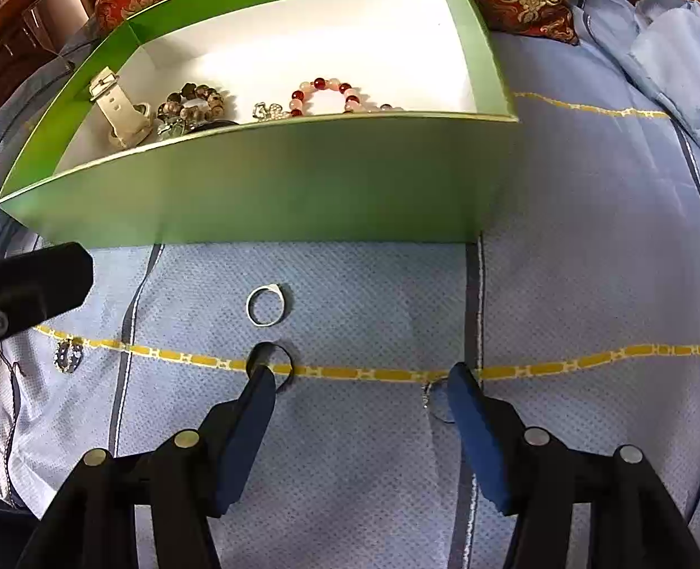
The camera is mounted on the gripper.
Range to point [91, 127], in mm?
Approx. 194 mm.
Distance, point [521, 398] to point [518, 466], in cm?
Approx. 5.6 cm.
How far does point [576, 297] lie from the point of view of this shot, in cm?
Approx. 12.3 cm.
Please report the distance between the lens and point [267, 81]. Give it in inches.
Approx. 8.1 in.
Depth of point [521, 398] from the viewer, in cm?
Approx. 11.4 cm.
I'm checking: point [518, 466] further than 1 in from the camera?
Yes.
